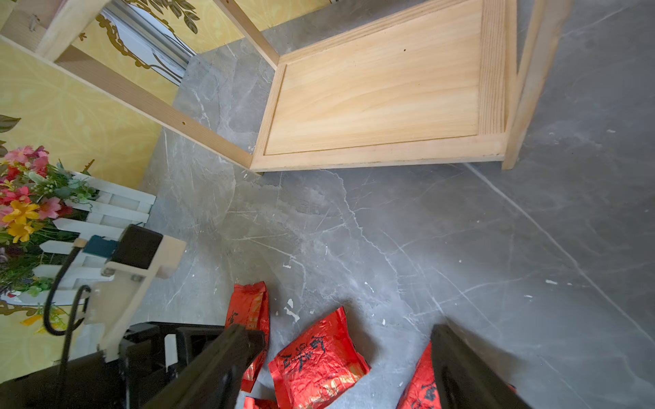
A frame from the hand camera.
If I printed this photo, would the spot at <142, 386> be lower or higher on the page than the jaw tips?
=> Lower.
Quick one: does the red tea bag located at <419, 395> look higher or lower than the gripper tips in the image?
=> Lower.
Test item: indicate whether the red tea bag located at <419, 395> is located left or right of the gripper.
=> Right.
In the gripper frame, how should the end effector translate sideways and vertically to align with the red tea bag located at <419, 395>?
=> Right: 60 mm, down: 100 mm.
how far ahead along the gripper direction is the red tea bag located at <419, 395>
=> Around 29 mm.
